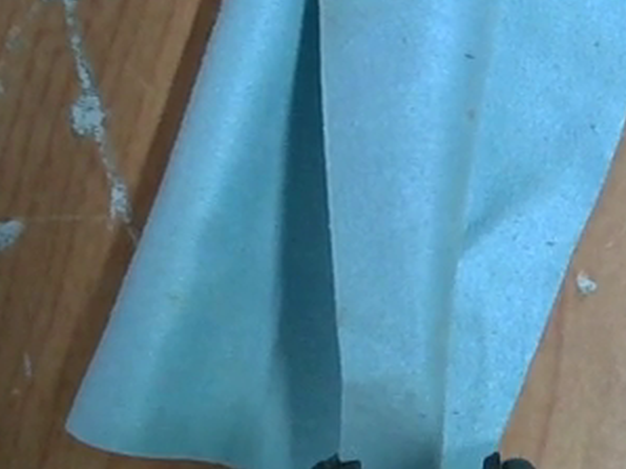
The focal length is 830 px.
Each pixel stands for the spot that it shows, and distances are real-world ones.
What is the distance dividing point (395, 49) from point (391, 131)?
1.0 centimetres

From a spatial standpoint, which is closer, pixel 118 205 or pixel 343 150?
pixel 343 150

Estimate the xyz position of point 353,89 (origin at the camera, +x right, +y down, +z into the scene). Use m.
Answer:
(0.005, -0.018, 0.101)

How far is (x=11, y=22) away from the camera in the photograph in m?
0.121

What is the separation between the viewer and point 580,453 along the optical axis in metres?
0.115

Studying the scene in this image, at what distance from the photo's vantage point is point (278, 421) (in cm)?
11.6

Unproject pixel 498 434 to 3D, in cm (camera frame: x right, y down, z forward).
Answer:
(2.6, 2.8, 11.5)

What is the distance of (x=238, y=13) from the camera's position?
0.109 m

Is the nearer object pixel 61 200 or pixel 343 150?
pixel 343 150

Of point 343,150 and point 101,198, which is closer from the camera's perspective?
point 343,150

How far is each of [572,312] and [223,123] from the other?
0.055m

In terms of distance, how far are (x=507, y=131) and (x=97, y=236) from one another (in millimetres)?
60

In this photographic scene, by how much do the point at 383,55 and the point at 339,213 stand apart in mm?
20

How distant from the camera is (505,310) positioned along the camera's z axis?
115 mm

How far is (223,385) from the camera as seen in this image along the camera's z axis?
11.3 cm

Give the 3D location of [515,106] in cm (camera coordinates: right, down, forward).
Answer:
(2.9, -1.8, 11.4)

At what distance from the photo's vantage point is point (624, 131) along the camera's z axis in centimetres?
11.4

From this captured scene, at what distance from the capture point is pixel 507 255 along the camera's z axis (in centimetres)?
11.5

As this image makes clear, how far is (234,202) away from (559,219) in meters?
0.045

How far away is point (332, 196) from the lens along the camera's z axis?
0.330 feet
